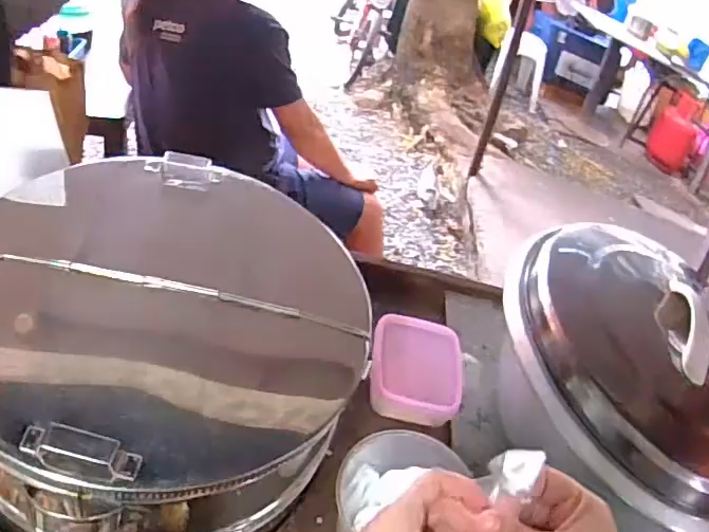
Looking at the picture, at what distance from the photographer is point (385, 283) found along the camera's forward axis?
3.012 feet

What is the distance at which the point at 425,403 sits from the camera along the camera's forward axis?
750mm

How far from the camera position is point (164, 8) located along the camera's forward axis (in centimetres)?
140.6

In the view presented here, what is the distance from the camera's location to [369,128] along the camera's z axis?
3581 millimetres

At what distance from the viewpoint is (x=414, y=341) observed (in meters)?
0.80

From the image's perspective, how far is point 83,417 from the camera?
431 millimetres

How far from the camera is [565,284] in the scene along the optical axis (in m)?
0.71

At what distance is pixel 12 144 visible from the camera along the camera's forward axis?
67.8 cm
